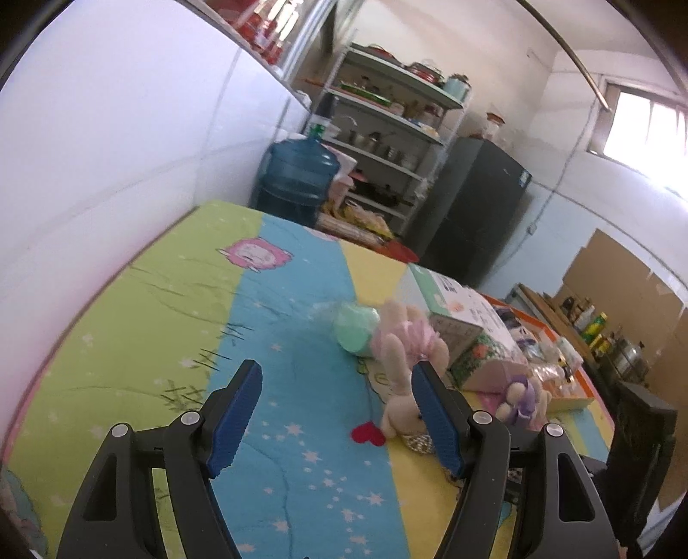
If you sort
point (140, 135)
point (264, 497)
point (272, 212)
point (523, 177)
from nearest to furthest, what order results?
point (264, 497) → point (140, 135) → point (272, 212) → point (523, 177)

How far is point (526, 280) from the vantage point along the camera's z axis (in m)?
1.727

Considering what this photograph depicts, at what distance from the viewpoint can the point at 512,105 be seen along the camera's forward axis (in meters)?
1.694

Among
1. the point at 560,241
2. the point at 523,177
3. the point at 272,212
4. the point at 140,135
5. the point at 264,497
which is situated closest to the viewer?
the point at 264,497

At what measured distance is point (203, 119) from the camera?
0.269 metres

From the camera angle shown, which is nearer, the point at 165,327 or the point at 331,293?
the point at 165,327

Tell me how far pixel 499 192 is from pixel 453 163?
0.459 meters

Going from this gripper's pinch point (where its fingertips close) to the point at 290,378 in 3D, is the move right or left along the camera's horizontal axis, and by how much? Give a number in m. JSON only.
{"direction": "left", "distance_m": 0.036}

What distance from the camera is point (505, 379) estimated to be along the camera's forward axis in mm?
242

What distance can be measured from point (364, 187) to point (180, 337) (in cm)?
198.1

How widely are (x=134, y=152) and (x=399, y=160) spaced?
2197mm

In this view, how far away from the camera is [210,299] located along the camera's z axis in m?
0.217

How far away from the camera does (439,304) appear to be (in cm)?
23.1

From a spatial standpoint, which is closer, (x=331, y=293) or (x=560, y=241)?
(x=331, y=293)

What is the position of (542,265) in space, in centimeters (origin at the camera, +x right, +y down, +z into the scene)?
(156.0, -21.7, 159.5)

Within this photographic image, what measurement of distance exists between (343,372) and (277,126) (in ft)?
2.959

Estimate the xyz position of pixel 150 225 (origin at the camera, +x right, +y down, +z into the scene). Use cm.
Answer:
(-22.6, -8.2, 25.1)

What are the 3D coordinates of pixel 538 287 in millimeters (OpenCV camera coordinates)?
(1510, -55, 1599)

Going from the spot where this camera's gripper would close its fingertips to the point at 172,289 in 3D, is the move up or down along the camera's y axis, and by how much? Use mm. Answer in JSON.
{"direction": "up", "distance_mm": 39}

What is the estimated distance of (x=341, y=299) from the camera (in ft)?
0.972

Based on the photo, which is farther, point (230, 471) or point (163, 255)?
point (163, 255)

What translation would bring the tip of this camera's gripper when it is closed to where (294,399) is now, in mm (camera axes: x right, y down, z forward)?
(-31, 39, 43)

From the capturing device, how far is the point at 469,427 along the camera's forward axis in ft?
0.224

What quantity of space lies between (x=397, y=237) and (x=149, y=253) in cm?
206.7

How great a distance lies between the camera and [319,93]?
4.879ft

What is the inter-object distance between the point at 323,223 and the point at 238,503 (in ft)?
3.266

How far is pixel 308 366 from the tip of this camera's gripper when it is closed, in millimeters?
80
